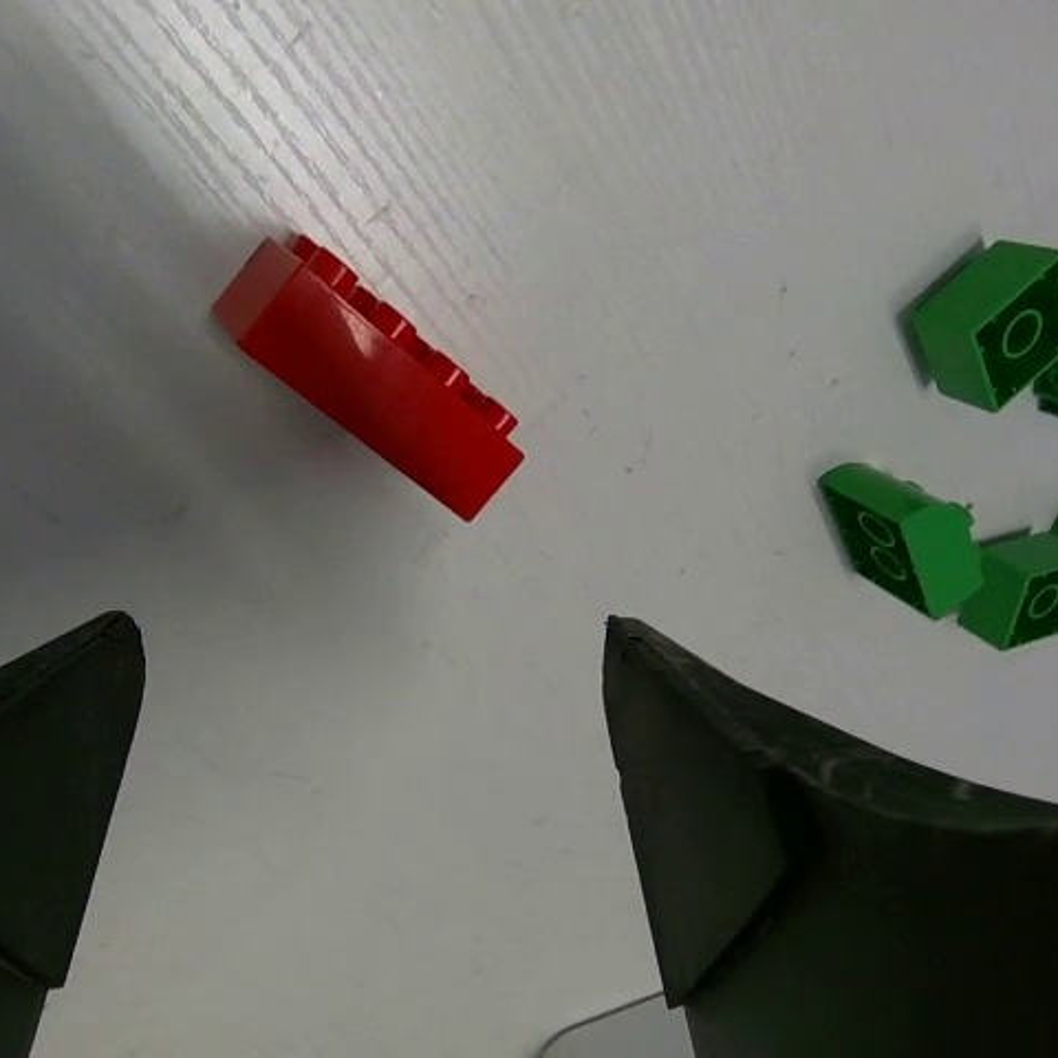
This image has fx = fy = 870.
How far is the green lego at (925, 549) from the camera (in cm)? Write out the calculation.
Physical size ≈ 5.3 cm
Edge pixels: (822, 492), (982, 581)
Size in pixels = √((982 − 822)² + (581 − 492)²) = 183 px
Distance from the camera = focal length × physical size ÷ size in pixels = 870 × 5.3 ÷ 183 = 25.2 cm
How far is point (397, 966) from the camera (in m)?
0.299
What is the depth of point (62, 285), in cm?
16.9
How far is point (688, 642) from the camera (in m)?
0.274
